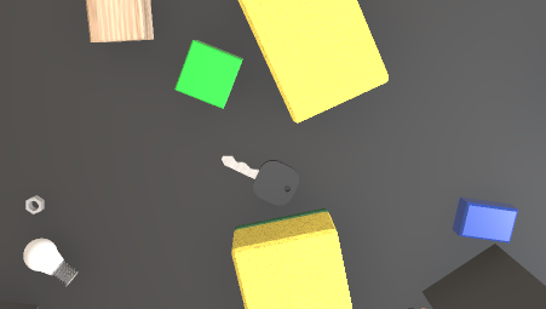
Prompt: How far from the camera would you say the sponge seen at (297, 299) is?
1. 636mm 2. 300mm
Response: 2

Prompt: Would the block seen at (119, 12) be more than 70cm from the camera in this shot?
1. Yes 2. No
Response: 2

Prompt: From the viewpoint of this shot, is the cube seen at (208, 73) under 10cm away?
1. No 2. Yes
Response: 1

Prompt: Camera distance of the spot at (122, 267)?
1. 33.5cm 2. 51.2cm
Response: 1

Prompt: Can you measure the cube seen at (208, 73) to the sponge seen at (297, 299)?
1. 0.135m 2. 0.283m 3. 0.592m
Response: 1

